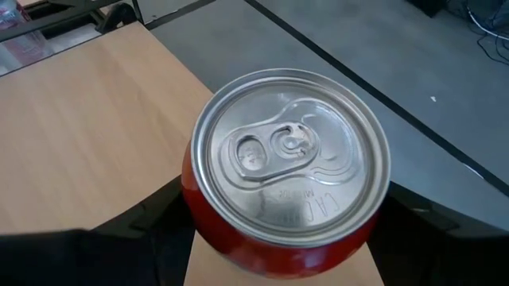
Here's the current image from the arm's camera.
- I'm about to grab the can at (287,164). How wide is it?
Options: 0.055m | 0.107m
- 0.055m
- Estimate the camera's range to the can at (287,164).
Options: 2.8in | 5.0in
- 2.8in
